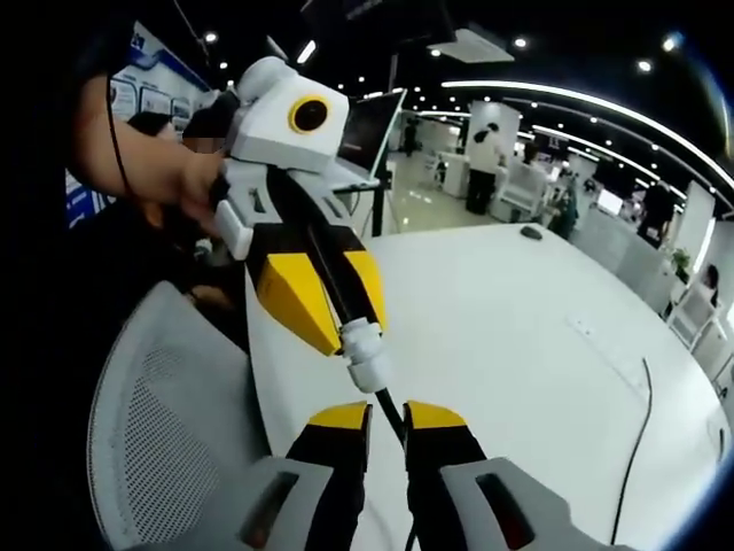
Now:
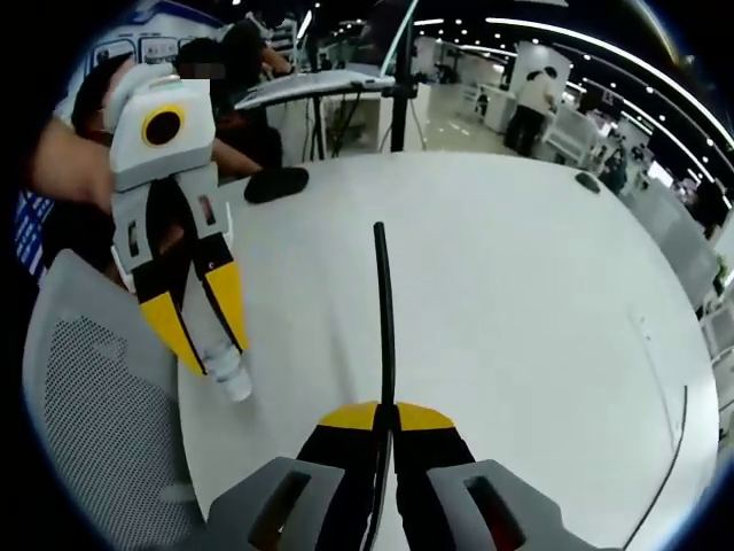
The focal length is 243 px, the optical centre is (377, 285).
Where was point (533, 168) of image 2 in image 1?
[486, 232]
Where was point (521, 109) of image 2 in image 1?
[473, 173]
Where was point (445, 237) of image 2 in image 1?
[423, 292]
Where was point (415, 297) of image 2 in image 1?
[411, 327]
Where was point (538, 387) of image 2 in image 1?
[496, 367]
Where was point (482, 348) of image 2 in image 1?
[455, 350]
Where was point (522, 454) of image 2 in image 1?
[496, 404]
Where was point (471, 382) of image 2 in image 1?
[452, 367]
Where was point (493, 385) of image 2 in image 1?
[466, 367]
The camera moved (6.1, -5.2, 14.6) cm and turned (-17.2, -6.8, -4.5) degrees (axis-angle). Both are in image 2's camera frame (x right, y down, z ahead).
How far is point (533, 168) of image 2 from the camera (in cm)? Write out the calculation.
Same point in image 1: (486, 232)
Lens distortion: too large to triangulate
Depth ≈ 47.2 cm
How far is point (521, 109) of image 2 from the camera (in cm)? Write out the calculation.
Same point in image 1: (473, 173)
Lens distortion: too large to triangulate
Depth ≈ 207.8 cm
